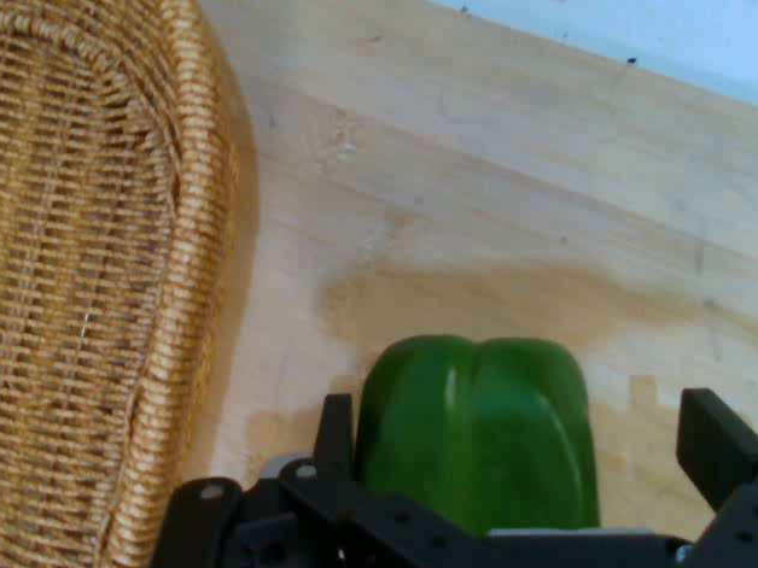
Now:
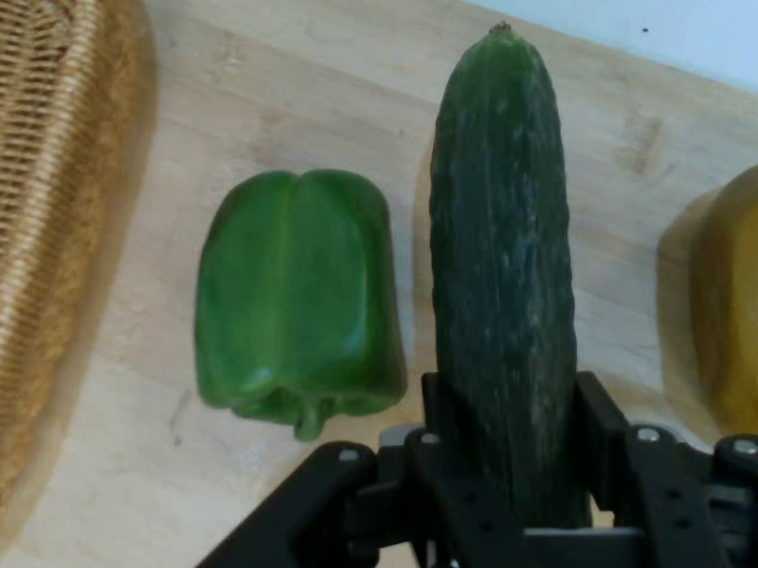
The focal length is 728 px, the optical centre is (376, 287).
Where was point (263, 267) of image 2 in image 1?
[441, 480]
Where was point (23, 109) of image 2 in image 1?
[99, 209]
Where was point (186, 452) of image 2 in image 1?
out of view
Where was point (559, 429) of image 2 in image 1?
out of view
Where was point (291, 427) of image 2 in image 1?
out of view
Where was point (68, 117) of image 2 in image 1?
[186, 292]
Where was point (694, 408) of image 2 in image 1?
out of view
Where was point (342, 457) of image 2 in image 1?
out of view
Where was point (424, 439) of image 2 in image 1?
out of view
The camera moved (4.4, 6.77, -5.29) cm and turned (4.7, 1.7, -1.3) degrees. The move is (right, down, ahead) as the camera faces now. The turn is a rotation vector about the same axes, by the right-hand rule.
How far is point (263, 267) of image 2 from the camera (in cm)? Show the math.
Match in image 1: (441, 480)
Lens distortion: small
Without the rotation = (441, 480) rotated by (-4.7, -1.7, 1.3) degrees = (415, 546)
Shift in y = 546 - 267 = 279 px
Pixels from centre = 546 - 287 = 259 px
Depth = (focal length * move down - pixels from centre * move ahead) / shift = (728 * 6.77 - 259 * (-5.29)) / 279 = (4928.56 - (-1370.11)) / 279 = 6298.67 / 279 = 22.6 cm
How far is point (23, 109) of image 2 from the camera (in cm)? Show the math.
Match in image 1: (99, 209)
Lens distortion: small
Without the rotation = (99, 209) rotated by (-4.7, -1.7, 1.3) degrees = (77, 262)
Shift in y = 262 - 109 = 153 px
Pixels from centre = 262 - 287 = -25 px
Depth = (focal length * move down - pixels from centre * move ahead) / shift = (728 * 6.77 - (-25) * (-5.29)) / 153 = (4928.56 - 132.25) / 153 = 4796.31 / 153 = 31.3 cm
